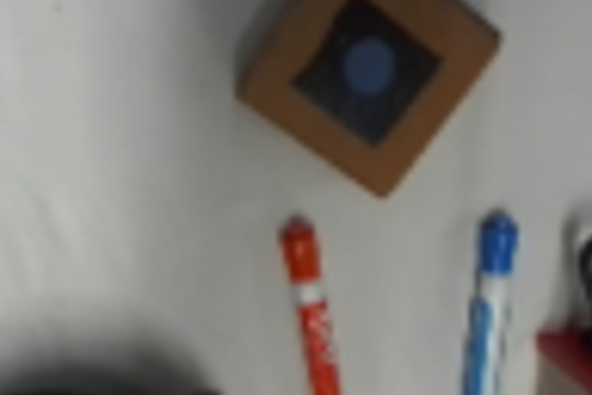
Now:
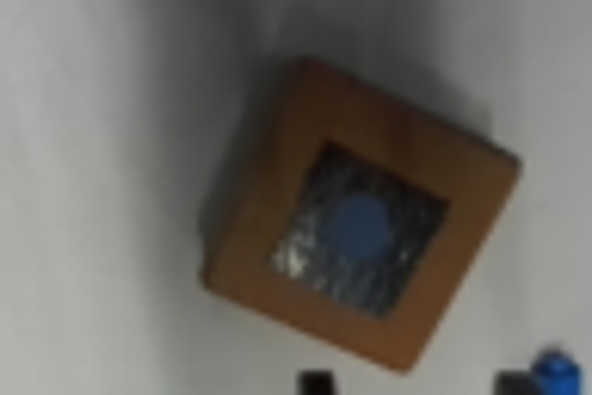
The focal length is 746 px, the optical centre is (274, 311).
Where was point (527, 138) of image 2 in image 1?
[509, 28]
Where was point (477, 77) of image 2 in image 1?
out of view
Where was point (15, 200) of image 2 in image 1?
[86, 4]
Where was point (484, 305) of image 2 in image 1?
[451, 163]
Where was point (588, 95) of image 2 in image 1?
[563, 0]
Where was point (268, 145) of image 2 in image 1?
out of view
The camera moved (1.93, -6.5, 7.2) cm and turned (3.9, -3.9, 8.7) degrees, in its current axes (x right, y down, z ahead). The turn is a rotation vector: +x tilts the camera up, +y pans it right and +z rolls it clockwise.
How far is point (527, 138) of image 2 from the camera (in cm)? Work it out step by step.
Match in image 1: (509, 28)
Lens distortion: small
Corrected for the turn = (509, 28) rotated by (-3.9, 3.9, -8.7) degrees = (517, 43)
Parallax in y = 43 - 138 = -95 px
Pixels from centre = 43 - 311 = -268 px
Depth = (focal length * move down - pixels from centre * move ahead) / parallax = (746 * (-6.5) - (-268) * 7.2) / (-95) = (-4849 - (-1929.6)) / (-95) = -2919.4 / (-95) = 30.7 cm
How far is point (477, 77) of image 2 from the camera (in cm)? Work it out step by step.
Match in image 1: out of view, so can't triangulate
Depth by eye: about 29.5 cm
